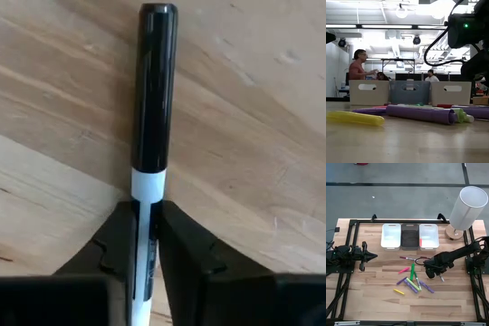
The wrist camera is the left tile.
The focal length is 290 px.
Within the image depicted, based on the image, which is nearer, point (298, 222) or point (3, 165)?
point (3, 165)

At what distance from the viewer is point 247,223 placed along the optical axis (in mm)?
117

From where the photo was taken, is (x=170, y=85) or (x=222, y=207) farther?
(x=222, y=207)

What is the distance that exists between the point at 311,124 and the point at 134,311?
3.68 inches

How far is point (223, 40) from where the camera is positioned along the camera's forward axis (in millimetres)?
85

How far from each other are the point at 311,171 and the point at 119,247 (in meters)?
0.076

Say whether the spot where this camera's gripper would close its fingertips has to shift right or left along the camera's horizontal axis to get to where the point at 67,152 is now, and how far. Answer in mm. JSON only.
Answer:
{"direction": "left", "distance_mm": 25}

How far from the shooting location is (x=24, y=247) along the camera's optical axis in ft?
0.350

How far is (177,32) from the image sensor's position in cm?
8.0

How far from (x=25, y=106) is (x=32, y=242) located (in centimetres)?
5.3

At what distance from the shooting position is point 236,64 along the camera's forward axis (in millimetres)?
89

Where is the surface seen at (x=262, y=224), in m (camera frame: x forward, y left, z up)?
(0.118, -0.037, -0.024)

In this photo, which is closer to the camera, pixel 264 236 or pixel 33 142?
pixel 33 142

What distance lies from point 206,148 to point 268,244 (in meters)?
0.051

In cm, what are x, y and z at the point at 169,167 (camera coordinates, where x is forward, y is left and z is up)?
(10.1, -0.2, -0.2)

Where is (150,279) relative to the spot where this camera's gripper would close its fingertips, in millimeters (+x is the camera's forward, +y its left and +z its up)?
(1, -1, -25)

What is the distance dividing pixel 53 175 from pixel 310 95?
85mm

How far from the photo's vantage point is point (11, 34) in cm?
7.4

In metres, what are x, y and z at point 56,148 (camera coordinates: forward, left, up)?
(0.091, 0.035, 0.005)

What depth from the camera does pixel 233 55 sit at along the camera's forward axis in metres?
0.088

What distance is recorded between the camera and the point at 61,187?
0.320 feet

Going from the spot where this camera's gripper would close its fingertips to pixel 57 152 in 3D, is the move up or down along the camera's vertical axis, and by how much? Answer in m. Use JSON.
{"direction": "up", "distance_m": 0.022}

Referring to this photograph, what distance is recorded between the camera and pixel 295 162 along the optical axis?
0.108 m

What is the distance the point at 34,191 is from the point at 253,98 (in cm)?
7.8

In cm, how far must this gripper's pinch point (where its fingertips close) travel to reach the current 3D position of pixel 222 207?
2.7
